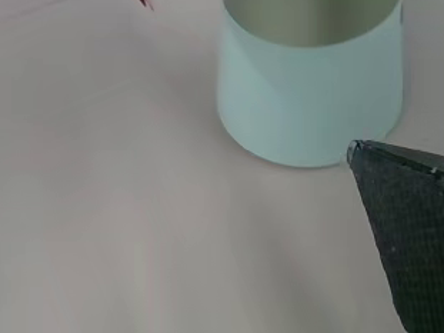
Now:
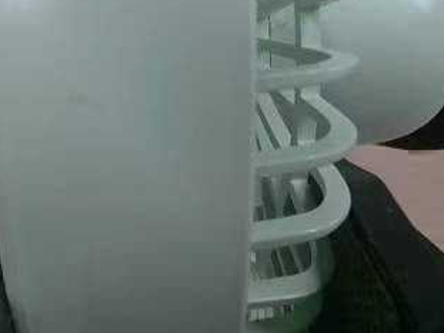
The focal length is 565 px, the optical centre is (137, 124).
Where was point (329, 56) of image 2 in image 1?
out of view
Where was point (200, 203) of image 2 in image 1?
out of view
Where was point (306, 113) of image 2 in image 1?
out of view
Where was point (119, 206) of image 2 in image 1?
out of view
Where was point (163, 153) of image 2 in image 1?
out of view
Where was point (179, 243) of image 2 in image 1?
out of view
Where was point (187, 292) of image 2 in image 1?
out of view
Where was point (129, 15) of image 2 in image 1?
out of view
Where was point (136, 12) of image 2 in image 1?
out of view
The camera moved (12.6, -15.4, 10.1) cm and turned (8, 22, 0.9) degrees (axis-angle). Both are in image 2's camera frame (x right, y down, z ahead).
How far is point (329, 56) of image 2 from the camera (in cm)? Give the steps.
Same point in image 1: out of view, so can't triangulate
Estimated depth ≈ 6.8 cm
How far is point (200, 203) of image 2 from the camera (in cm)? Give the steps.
Same point in image 1: out of view, so can't triangulate
Estimated depth ≈ 5.6 cm
